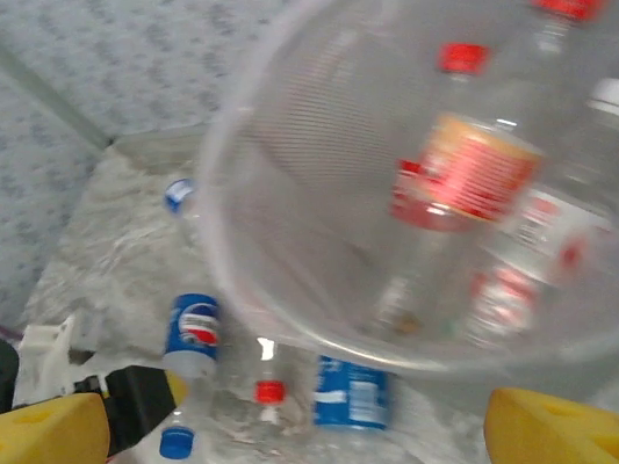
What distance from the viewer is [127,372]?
0.37 m

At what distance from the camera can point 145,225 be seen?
2.357ft

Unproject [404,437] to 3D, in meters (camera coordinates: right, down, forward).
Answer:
(0.087, 0.188, 0.412)

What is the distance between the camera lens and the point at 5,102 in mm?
771

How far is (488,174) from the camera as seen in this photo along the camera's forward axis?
0.843 ft

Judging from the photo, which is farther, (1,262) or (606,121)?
(1,262)

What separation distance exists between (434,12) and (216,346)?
0.43 meters

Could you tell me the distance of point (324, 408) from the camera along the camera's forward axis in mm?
395

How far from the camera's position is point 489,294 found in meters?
0.31

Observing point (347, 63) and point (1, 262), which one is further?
point (1, 262)

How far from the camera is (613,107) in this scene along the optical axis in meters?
0.27

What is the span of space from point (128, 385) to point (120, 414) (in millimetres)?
23

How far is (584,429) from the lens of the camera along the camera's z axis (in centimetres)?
7.2

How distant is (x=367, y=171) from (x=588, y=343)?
0.22 m

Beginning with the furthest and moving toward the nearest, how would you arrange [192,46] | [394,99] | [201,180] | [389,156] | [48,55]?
[48,55]
[192,46]
[389,156]
[394,99]
[201,180]

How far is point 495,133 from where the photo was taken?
0.25 meters

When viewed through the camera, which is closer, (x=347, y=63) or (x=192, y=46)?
(x=347, y=63)

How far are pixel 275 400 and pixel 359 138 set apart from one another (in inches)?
10.60

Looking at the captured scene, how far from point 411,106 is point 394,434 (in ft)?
0.95

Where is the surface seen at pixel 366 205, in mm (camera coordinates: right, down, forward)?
(45, -20, 362)

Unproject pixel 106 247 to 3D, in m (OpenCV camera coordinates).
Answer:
(-0.336, 0.026, 0.734)

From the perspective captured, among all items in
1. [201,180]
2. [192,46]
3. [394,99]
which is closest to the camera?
[201,180]

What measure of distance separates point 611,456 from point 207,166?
0.22 metres
